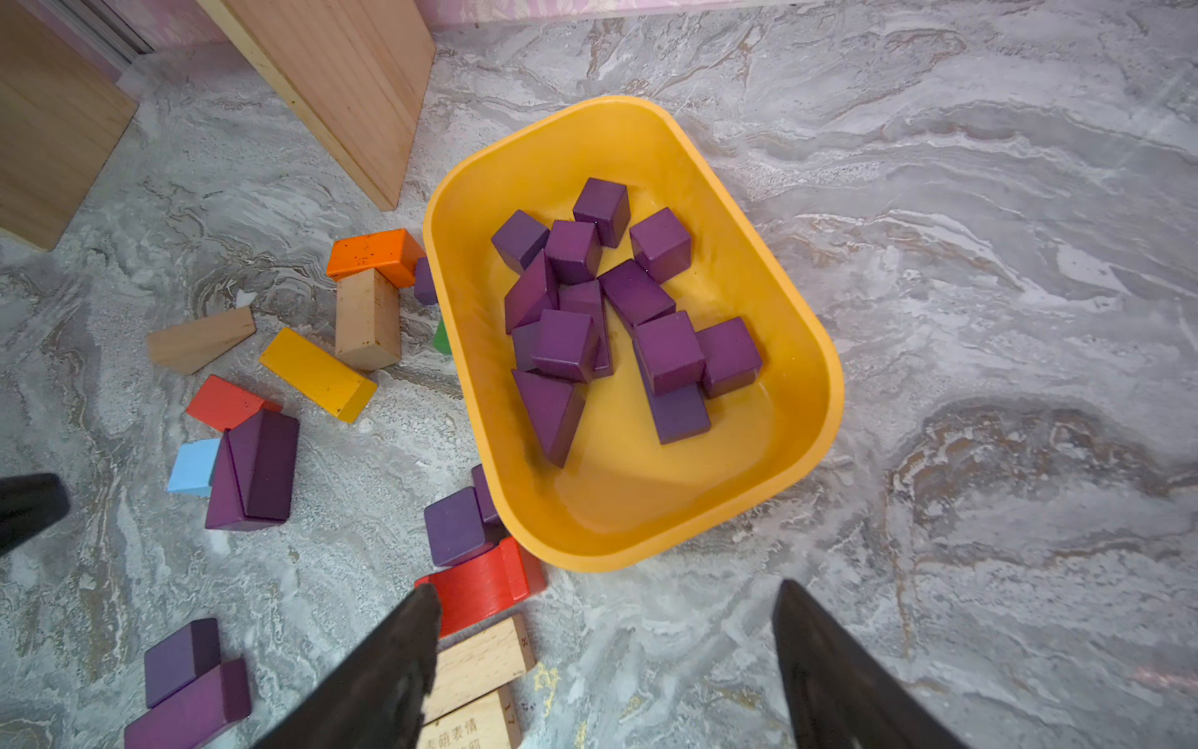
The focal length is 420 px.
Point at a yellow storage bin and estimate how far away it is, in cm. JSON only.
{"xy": [634, 495], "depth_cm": 23.6}
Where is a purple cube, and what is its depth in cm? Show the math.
Location: (521, 238)
Endpoints: (503, 259), (536, 220)
Size in the image = sqrt((536 - 503)**2 + (259 - 220)**2) = 51 px
Real size ~ 3.3 cm
Distance = focal length * real size / size in the image = 420 * 3.3 / 51 = 27.2 cm
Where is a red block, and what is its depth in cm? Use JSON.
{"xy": [488, 583], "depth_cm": 22.3}
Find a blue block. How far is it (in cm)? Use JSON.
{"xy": [197, 454], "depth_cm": 26.8}
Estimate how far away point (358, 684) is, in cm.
6.7
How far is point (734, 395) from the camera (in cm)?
24.5
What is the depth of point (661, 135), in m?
0.260
